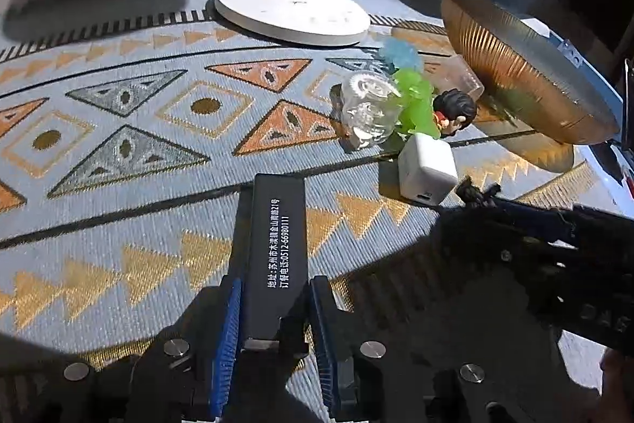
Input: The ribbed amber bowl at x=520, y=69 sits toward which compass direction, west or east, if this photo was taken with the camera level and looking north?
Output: East
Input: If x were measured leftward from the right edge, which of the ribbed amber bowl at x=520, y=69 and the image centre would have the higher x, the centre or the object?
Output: The centre
